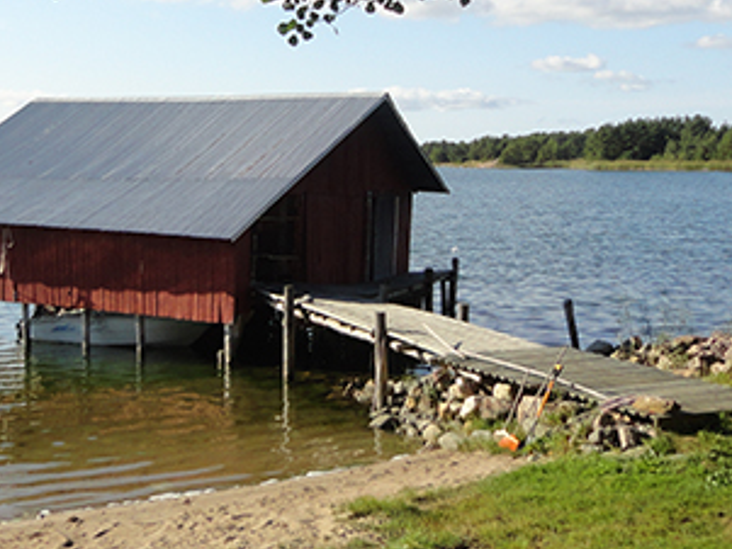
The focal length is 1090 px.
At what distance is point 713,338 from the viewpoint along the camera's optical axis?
83.2ft

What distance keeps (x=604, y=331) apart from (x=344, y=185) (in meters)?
9.14

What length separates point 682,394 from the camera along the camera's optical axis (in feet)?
50.6

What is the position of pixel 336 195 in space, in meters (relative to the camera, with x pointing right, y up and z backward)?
(-0.73, 1.92, -26.15)

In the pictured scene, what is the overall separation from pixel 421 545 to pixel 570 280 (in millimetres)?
30861

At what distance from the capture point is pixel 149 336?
27262 millimetres

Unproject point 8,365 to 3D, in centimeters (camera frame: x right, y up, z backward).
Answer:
(-892, -227, -2661)

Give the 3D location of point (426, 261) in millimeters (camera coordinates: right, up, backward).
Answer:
(2536, 625, -47093)

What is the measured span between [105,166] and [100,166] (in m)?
0.16

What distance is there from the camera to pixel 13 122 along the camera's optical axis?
30954 millimetres

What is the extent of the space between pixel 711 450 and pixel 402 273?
1591cm

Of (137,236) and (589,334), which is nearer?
(137,236)

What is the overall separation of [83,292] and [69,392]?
2.77 m

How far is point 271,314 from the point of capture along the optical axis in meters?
26.8

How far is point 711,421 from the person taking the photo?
48.1 ft

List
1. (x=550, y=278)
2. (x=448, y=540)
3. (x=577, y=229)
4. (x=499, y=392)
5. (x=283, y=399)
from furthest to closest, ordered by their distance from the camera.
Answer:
1. (x=577, y=229)
2. (x=550, y=278)
3. (x=283, y=399)
4. (x=499, y=392)
5. (x=448, y=540)

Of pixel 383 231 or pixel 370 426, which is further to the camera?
pixel 383 231

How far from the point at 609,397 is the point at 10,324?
22.7 metres

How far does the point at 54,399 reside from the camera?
22.5 metres

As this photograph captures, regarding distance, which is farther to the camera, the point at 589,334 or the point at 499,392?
the point at 589,334

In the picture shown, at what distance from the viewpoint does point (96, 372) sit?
83.2ft

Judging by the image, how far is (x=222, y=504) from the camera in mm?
13782

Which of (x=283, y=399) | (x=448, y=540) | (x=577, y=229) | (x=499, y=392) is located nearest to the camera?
(x=448, y=540)
